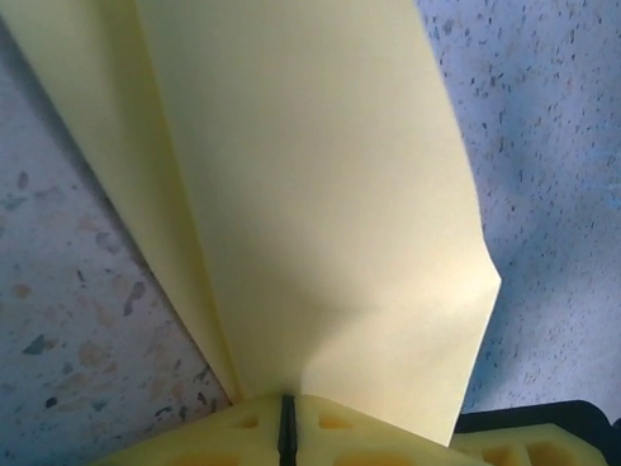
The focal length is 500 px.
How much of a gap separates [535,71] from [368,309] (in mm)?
98

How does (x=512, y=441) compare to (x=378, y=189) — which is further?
(x=512, y=441)

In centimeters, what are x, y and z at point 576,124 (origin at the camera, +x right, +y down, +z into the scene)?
(10.2, -4.2, 19.6)

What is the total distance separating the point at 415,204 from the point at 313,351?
0.042 m

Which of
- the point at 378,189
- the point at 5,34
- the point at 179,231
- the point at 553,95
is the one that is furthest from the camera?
the point at 553,95

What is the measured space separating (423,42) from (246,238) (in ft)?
0.193

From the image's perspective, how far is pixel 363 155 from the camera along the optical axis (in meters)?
0.099

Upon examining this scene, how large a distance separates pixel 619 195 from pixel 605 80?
0.309ft

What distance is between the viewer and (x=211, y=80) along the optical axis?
7.2cm

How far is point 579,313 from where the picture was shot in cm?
27.4

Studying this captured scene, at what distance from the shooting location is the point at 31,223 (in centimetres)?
5.6

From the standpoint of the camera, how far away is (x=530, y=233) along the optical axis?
186 mm

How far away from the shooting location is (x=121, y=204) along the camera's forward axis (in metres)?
0.064

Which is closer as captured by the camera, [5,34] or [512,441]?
[5,34]

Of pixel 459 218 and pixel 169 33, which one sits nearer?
pixel 169 33

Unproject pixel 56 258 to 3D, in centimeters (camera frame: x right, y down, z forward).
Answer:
(-3.2, 0.3, 5.9)

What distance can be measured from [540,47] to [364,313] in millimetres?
104

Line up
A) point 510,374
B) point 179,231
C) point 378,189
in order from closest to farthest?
1. point 179,231
2. point 378,189
3. point 510,374

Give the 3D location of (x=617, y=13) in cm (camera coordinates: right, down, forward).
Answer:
(12.2, -8.7, 20.2)

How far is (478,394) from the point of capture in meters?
0.185

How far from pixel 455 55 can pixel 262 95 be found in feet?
0.199

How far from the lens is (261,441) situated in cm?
7.1

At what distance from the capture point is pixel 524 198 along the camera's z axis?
17.2cm
